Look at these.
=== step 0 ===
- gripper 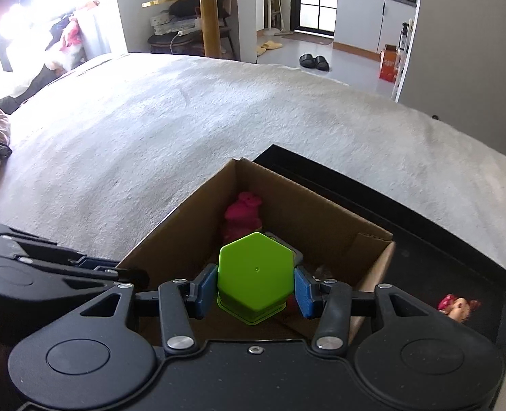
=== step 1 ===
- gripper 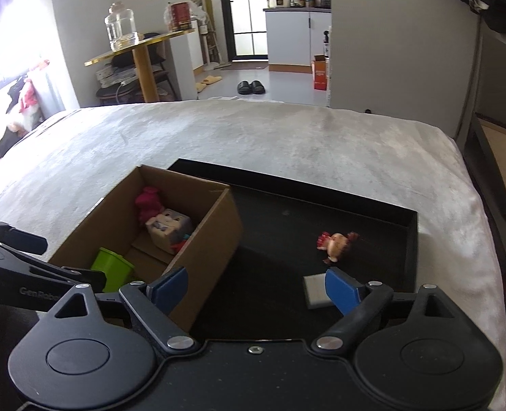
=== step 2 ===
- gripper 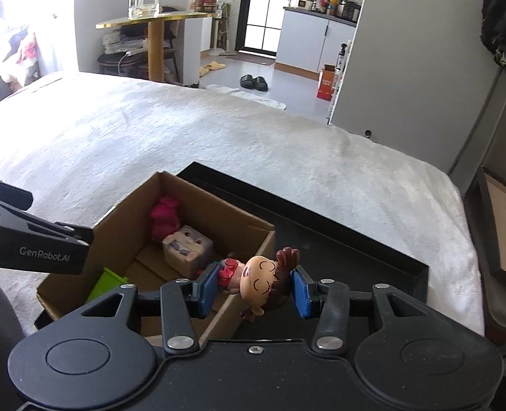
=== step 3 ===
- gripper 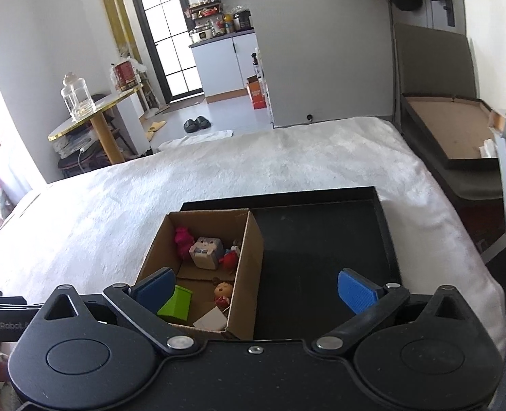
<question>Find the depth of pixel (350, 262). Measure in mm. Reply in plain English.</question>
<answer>Roughly 369 mm from the viewpoint.</answer>
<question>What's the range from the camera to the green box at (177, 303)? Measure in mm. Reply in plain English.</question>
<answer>Roughly 325 mm from the viewpoint.</answer>
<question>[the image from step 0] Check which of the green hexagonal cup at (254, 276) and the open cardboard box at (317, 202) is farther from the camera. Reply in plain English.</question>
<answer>My answer is the open cardboard box.</answer>
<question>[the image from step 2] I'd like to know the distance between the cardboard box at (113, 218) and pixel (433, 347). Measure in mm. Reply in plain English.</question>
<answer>Close to 260 mm.</answer>
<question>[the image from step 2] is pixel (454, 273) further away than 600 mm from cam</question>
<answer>nope</answer>
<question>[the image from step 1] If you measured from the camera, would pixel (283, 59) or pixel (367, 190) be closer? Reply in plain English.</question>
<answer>Looks like pixel (367, 190).</answer>
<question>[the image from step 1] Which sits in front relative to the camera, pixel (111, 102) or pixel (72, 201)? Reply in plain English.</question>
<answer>Pixel (72, 201), it seems.</answer>
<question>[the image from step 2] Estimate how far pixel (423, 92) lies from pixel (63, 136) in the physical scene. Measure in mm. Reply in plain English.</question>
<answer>Looks like 1624 mm.</answer>
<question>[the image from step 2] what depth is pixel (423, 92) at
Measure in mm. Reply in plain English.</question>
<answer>Close to 1089 mm.</answer>
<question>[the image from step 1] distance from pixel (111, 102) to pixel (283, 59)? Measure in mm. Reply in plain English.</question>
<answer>1784 mm or so.</answer>
